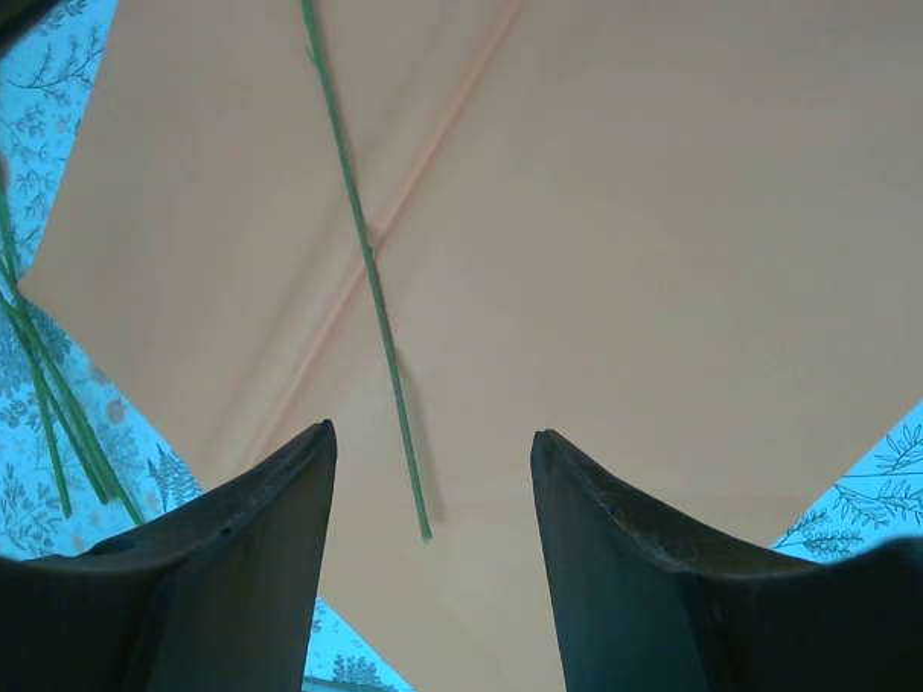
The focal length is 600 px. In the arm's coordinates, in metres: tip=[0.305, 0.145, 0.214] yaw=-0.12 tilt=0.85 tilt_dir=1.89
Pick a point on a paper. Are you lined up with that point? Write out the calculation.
Paper: at (651, 255)
Spot straight below the gripper: (596, 359)
Offset right in the picture ~ 0.026 m
Offset up in the picture ~ 0.057 m
Picture right, in the arm's axes = (cos(yaw), sin(yaw)) = (cos(-0.12), sin(-0.12)) = (0.993, -0.120)
Picture up, in the arm's axes = (-sin(yaw), cos(yaw)) = (0.120, 0.993)
Move = offset right * picture right + offset up * picture up = 0.026 * (0.993, -0.120) + 0.057 * (0.120, 0.993) = (0.033, 0.053) m
New position = tip + move = (0.305, 0.145) + (0.033, 0.053) = (0.338, 0.198) m
Length of the move = sqrt(0.033**2 + 0.053**2) = 0.062 m
Lined up (within 0.02 m)? 0.062 >= 0.02, so no
